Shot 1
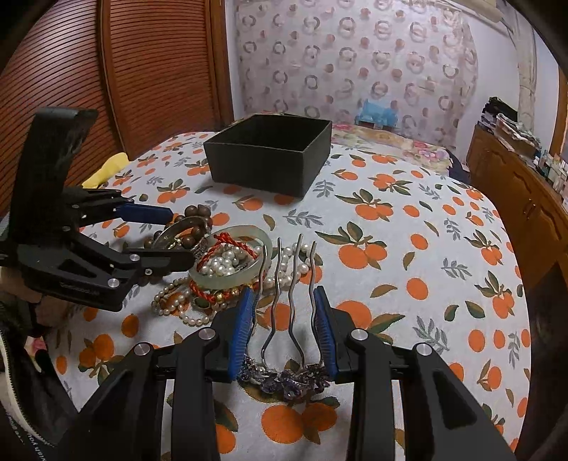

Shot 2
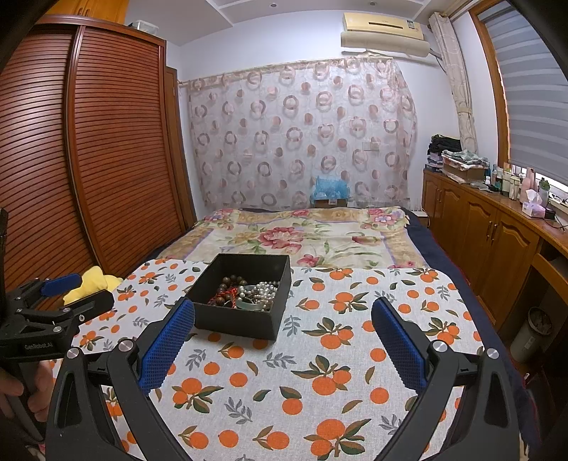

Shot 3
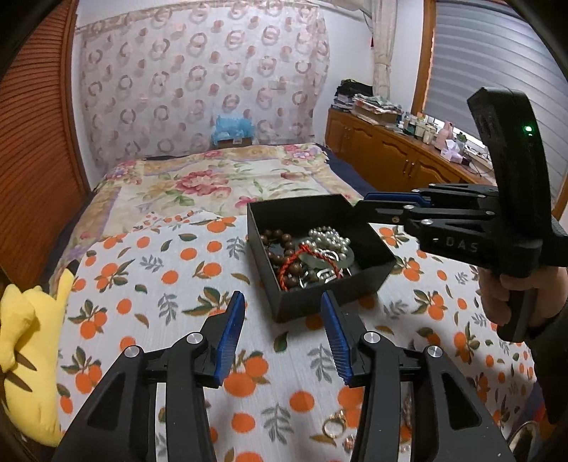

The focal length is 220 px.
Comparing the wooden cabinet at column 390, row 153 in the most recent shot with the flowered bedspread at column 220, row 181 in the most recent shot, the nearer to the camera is the flowered bedspread.
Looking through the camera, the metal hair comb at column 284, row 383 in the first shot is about eleven centimetres away.
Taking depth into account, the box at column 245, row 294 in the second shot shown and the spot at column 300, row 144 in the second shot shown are one hundred ninety-four centimetres apart.
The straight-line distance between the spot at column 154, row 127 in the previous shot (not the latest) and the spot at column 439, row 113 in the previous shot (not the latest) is two hundred forty-four centimetres.
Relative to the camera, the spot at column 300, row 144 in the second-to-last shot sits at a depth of one hundred ninety-six centimetres.
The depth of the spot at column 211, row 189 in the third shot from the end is twenty-six centimetres.
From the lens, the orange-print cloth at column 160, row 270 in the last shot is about twenty-three centimetres away.
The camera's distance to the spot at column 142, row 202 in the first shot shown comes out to twenty-six centimetres.
